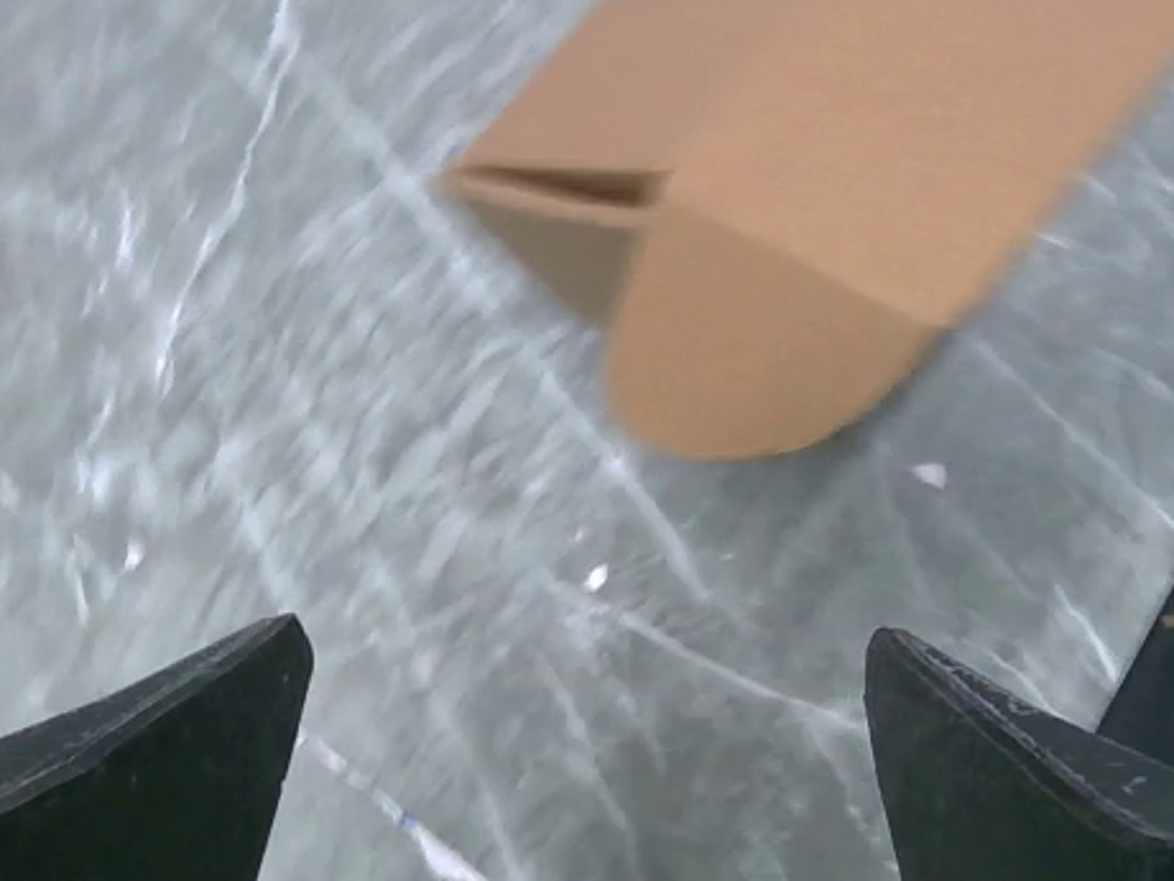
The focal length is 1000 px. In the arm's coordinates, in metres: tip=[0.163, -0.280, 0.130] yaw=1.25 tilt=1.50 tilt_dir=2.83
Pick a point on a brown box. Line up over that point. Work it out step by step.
Brown box: at (815, 121)
Where the gripper would land: (621, 877)
Offset right in the image ≈ 0.039 m
Offset up in the image ≈ 0.080 m
Image right, in the arm's axes = (cos(yaw), sin(yaw)) = (cos(1.25), sin(1.25)) = (0.315, 0.949)
Image up, in the arm's axes = (-sin(yaw), cos(yaw)) = (-0.949, 0.315)
Move = offset right × image right + offset up × image up = 0.039 × (0.315, 0.949) + 0.080 × (-0.949, 0.315) = (-0.064, 0.062) m
Goal = tip + move = (0.163, -0.280) + (-0.064, 0.062) = (0.099, -0.218) m
Distance to move = √((-0.064)² + 0.062²) = 0.089 m
Lined up to begin with (within 0.02 m)? 0.089 ≥ 0.02, so no
